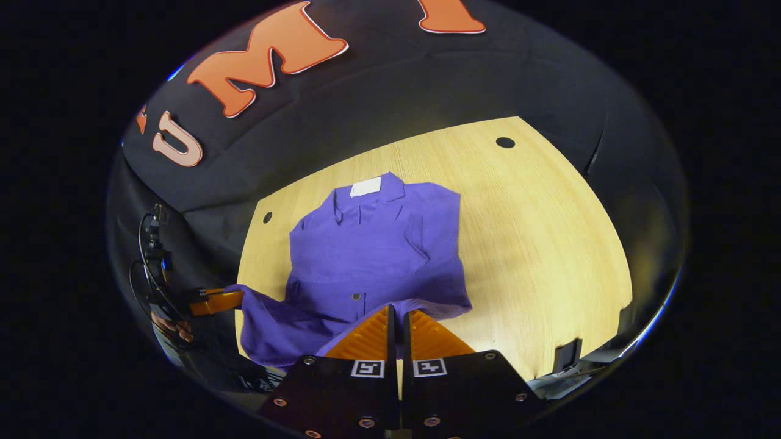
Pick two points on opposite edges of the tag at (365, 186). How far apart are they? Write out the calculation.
Real size ~ 8.4 cm
Edges: (350, 191), (380, 183)
Size in the image = sqrt((380 - 350)**2 + (191 - 183)**2) = 31 px
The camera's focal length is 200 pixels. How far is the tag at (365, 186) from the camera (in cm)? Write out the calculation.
Distance from the camera = focal length * real size / size in the image = 200 * 8.4 / 31 = 54.2 cm
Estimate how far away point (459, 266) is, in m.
0.33
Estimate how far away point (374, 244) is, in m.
0.41
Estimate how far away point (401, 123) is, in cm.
50.3
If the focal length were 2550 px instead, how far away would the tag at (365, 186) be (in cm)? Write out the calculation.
Distance from the camera = focal length * real size / size in the image = 2550 * 8.4 / 31 = 691.0 cm
